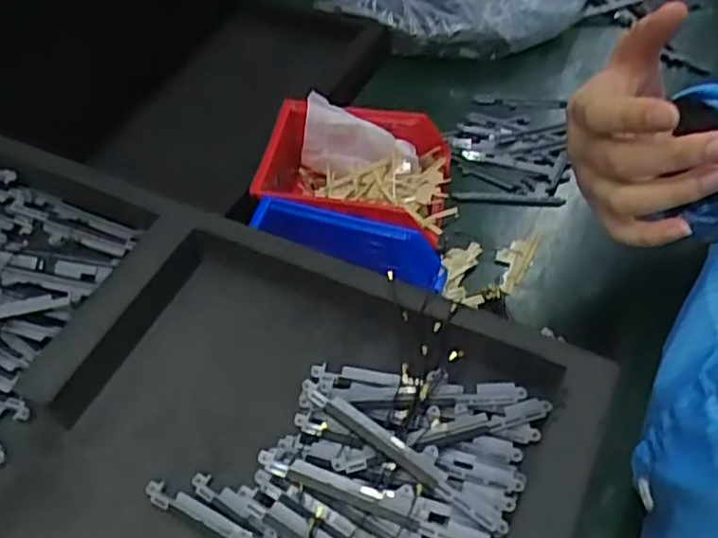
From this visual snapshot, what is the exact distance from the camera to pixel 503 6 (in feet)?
2.211

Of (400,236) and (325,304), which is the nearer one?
(325,304)

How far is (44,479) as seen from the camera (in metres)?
0.283

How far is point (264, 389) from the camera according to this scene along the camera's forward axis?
0.997 feet

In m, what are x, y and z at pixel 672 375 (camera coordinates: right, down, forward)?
(0.157, 0.053, 0.335)

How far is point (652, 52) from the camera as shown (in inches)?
14.66

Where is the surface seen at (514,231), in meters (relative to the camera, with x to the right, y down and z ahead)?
(0.130, -0.031, 0.558)

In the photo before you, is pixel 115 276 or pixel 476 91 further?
pixel 476 91

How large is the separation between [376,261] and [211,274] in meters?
0.175

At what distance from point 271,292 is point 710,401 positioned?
0.675 ft

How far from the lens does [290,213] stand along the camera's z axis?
0.488 metres

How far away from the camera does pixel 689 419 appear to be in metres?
0.297

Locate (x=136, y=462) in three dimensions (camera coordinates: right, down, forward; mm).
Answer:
(-95, 82, 284)

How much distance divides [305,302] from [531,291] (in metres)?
0.243

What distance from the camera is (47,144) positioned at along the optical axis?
3.100ft

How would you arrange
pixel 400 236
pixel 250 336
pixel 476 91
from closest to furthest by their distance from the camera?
1. pixel 250 336
2. pixel 400 236
3. pixel 476 91

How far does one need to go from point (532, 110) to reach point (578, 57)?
4.37 inches

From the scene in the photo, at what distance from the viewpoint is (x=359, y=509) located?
0.820ft

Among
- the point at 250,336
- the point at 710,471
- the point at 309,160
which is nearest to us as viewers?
the point at 710,471

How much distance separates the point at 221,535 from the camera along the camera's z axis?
25.9 cm

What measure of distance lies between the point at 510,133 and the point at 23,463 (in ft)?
1.600

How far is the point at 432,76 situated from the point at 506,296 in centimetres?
30.2
